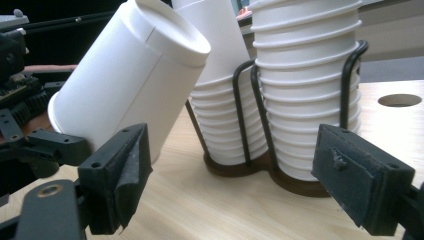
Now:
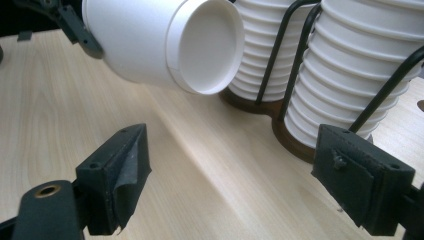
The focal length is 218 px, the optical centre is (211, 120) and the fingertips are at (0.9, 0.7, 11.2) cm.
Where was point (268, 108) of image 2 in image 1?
[260, 163]
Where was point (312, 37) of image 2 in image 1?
[263, 89]
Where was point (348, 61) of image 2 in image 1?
[301, 94]
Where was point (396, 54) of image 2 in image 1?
[333, 73]
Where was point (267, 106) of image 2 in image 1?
[258, 162]
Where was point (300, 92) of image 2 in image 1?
[279, 136]
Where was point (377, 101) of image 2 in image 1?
[344, 113]
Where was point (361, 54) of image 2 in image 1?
[307, 84]
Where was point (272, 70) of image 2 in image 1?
[246, 129]
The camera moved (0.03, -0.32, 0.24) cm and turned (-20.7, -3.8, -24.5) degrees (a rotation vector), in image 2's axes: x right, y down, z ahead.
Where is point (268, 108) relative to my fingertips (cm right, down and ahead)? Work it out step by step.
In image 1: (260, 163)
Lens distortion: small
With the camera's turn undone = (260, 163) rotated by (20.7, 3.8, 24.5) degrees = (268, 105)
Disparity in y = 105 − 108 = -3 px, too small to triangulate
Estimated depth ≈ 26.4 cm
Right of the camera = (x − centre x) × depth / focal length = (268 − 211) × 26.4 / 218 = 6.9 cm
Down from the camera = (y − centre y) × depth / focal length = (108 − 120) × 26.4 / 218 = -1.5 cm
From the fingertips = (right, down, depth) − fingertips = (6.9, -1.5, 26.4) − (0.9, 0.7, 11.2) = (6.0, -2.2, 15.2) cm
Between the fingers? no
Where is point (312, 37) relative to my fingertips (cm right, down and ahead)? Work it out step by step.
In image 1: (263, 89)
Lens distortion: small
With the camera's turn undone = (263, 89) rotated by (20.7, 3.8, 24.5) degrees = (312, 34)
Disparity in y = 34 − 37 = -3 px, too small to triangulate
Estimated depth ≈ 18.2 cm
Right of the camera = (x − centre x) × depth / focal length = (312 − 211) × 18.2 / 218 = 8.4 cm
Down from the camera = (y − centre y) × depth / focal length = (37 − 120) × 18.2 / 218 = -6.9 cm
From the fingertips = (right, down, depth) − fingertips = (8.4, -6.9, 18.2) − (0.9, 0.7, 11.2) = (7.5, -7.6, 7.0) cm
Between the fingers? no
